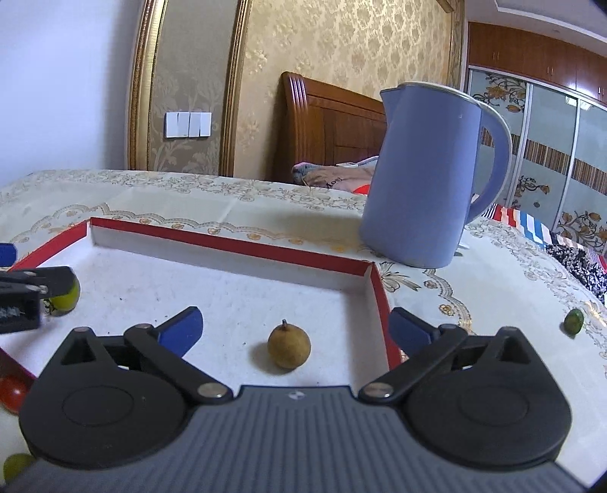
Operator: Camera-to-brown longan at (289, 344) range (centimeters)? Format: JSON
Robot: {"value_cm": 17.2}
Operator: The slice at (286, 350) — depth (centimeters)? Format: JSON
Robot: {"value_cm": null}
Operator: camera to the blue kettle at (429, 171) distance pls
Give it in centimeters. Format: JSON
Robot: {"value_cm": 31.1}
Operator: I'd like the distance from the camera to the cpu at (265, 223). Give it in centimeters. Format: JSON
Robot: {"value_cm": null}
